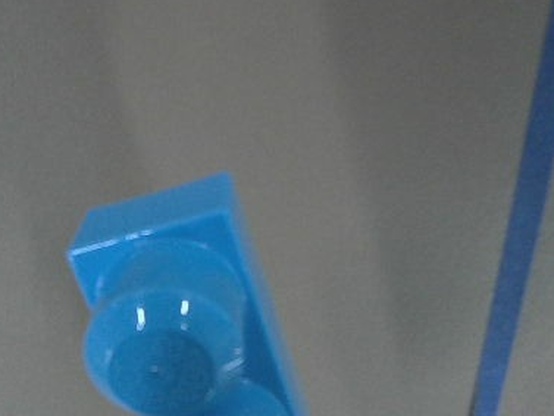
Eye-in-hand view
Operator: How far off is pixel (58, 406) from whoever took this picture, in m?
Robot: 0.251
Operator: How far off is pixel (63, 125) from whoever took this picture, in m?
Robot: 0.203
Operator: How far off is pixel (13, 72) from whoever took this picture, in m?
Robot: 0.195
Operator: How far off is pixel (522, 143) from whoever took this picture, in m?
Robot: 0.214
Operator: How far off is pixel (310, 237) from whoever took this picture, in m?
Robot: 0.224
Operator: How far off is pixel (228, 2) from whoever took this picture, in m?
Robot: 0.189
